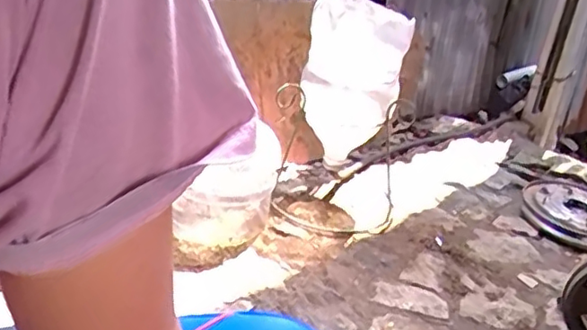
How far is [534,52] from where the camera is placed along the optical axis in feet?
7.080

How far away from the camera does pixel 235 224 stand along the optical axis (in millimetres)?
1446

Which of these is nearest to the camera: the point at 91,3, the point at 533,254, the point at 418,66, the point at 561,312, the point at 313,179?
the point at 91,3

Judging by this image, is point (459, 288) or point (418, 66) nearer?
point (459, 288)

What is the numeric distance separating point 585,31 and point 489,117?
0.671 metres

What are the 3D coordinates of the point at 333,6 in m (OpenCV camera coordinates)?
(0.088, -0.348, 1.366)

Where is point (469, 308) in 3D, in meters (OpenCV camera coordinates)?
(0.394, 0.321, 1.387)

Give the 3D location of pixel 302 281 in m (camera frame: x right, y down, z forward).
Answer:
(0.021, 0.252, 1.350)

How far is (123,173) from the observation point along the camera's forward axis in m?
0.270

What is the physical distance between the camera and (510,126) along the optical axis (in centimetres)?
245.4

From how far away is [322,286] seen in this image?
134.6 centimetres

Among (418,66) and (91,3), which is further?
(418,66)

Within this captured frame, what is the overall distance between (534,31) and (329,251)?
116.2cm

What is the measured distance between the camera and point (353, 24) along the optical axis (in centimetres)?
138.8

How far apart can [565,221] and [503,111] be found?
35.38 inches

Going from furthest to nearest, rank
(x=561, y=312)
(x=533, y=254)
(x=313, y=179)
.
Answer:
(x=313, y=179) → (x=533, y=254) → (x=561, y=312)

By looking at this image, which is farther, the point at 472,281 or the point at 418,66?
the point at 418,66

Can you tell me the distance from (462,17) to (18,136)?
2.002 metres

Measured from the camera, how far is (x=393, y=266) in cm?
146.4

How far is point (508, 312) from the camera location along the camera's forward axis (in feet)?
4.473

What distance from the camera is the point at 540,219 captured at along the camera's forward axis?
1.705 meters

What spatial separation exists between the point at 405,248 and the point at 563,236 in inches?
18.03

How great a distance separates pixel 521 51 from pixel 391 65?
100.7cm
